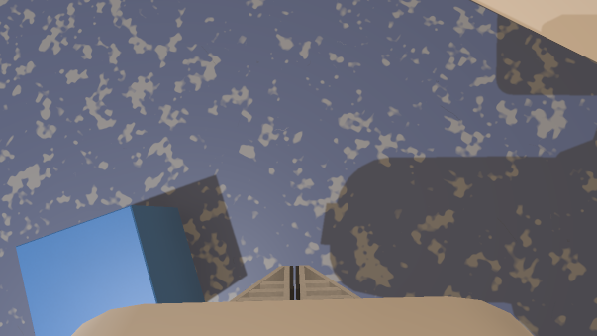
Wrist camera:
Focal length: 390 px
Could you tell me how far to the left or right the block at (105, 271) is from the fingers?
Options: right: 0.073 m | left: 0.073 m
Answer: left: 0.073 m
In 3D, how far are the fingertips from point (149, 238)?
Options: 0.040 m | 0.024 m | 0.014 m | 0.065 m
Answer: 0.065 m
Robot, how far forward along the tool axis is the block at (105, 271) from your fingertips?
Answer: 0.017 m.
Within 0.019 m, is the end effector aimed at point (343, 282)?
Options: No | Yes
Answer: No
